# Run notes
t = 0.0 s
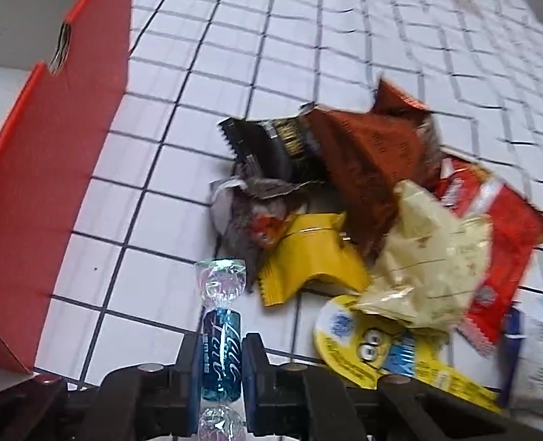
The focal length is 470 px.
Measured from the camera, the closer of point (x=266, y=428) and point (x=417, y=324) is point (x=266, y=428).
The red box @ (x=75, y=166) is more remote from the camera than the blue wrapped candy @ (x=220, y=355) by 0.080 m.
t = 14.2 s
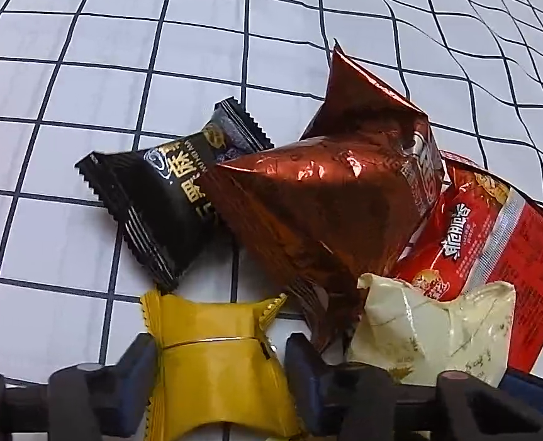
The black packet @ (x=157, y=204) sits 0.157 m from the camera.
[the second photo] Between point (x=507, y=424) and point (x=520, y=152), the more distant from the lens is point (x=520, y=152).
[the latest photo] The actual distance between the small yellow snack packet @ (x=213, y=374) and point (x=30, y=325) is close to 0.072 m.
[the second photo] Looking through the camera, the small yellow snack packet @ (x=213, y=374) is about 0.143 m away.
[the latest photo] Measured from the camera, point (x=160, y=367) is 0.145 m away.
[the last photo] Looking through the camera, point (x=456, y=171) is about 0.196 m away.
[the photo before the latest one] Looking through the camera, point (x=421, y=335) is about 0.235 m away.
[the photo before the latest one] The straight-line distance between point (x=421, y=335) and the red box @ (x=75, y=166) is 0.196 m.
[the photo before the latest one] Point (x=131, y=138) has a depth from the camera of 0.277 m.
